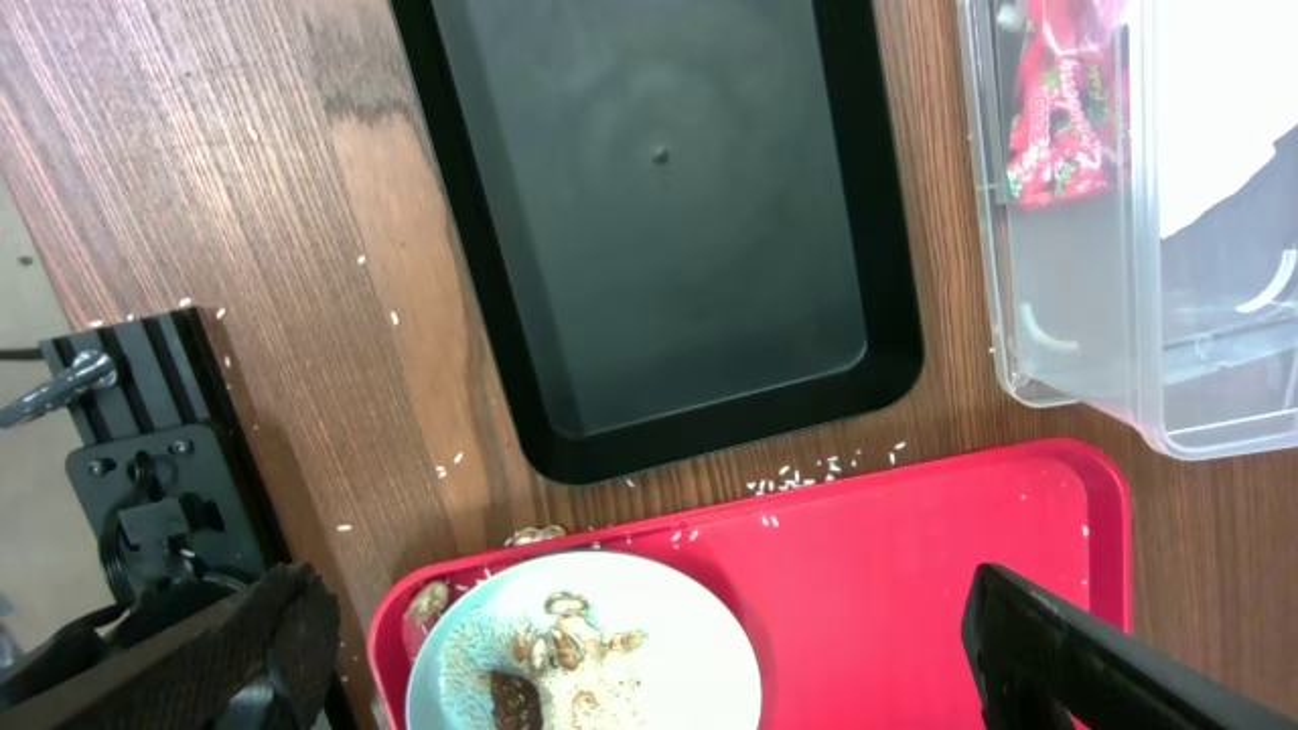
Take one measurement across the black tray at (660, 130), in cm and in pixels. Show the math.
Physical span ≈ 20.9 cm
Edges: (464, 248), (891, 141)
Span in the image = sqrt((891 - 464)^2 + (248 - 141)^2) = 440 px
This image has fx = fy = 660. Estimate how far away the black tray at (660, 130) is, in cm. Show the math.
Distance from the camera = focal length * physical span / span in the image = 660 * 20.9 / 440 = 31.3 cm
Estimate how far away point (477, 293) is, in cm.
30.6
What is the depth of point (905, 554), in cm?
36.3
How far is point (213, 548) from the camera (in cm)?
30.9
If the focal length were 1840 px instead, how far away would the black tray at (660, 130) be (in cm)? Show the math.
Distance from the camera = focal length * physical span / span in the image = 1840 * 20.9 / 440 = 87.4 cm
